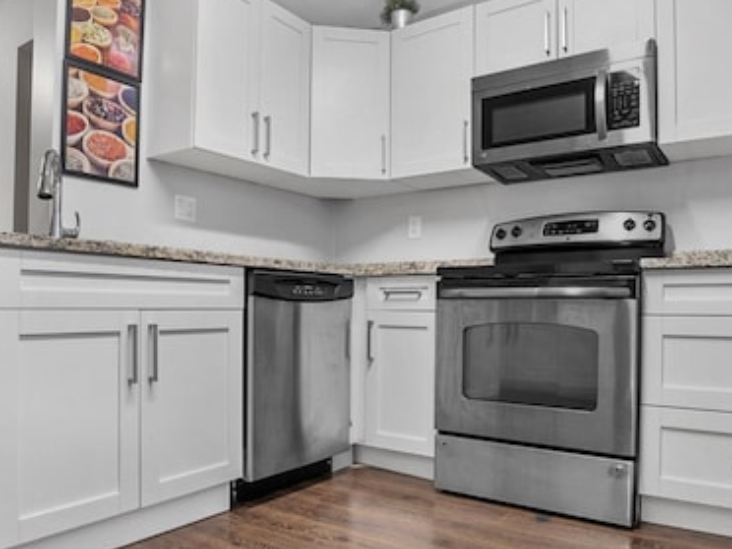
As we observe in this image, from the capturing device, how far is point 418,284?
9.08ft

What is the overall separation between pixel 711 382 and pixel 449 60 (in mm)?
1767

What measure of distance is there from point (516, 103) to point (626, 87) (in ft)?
1.42

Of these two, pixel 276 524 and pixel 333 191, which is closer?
pixel 276 524

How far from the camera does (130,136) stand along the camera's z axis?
2.57m

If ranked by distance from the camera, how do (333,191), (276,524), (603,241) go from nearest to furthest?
(276,524) < (603,241) < (333,191)

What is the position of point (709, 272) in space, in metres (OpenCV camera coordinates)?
(1.14, 0.00, 2.05)

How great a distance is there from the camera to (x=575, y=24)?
255 centimetres

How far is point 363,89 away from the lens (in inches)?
121

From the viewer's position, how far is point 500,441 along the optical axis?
2.37 meters

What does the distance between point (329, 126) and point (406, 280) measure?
86cm

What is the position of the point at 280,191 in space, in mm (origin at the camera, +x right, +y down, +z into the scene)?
(-455, -432, 3304)

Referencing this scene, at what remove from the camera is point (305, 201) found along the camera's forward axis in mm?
3479

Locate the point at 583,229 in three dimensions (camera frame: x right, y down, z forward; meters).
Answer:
(0.88, -0.18, 2.51)

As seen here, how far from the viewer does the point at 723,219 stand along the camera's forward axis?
250 centimetres

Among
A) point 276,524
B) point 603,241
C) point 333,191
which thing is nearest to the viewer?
point 276,524

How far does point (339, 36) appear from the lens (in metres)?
3.07

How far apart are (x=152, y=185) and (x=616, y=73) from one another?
6.30 ft

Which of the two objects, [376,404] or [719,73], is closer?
[719,73]

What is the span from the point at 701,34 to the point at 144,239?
2.29m

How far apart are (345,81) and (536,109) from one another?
0.97m

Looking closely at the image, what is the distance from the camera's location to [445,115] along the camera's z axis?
9.49ft

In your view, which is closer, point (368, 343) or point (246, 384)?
point (246, 384)
